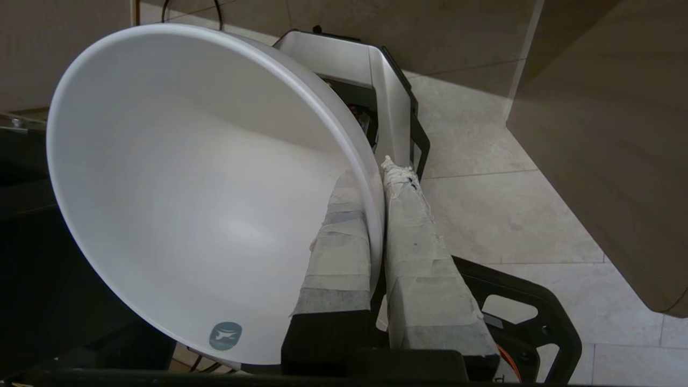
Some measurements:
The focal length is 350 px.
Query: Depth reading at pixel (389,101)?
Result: 34.9 inches
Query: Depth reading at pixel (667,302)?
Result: 10.6 inches
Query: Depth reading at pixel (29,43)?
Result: 38.1 inches
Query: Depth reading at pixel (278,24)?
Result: 44.6 inches
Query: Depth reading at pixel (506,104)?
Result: 41.0 inches
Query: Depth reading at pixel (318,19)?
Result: 43.1 inches
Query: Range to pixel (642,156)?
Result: 13.4 inches
